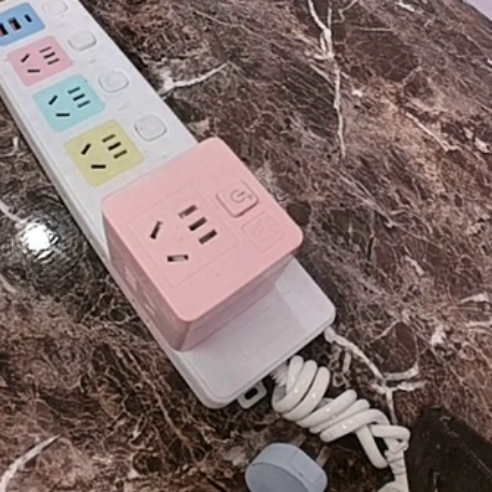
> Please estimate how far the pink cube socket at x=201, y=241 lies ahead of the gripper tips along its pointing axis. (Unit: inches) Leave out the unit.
3.8
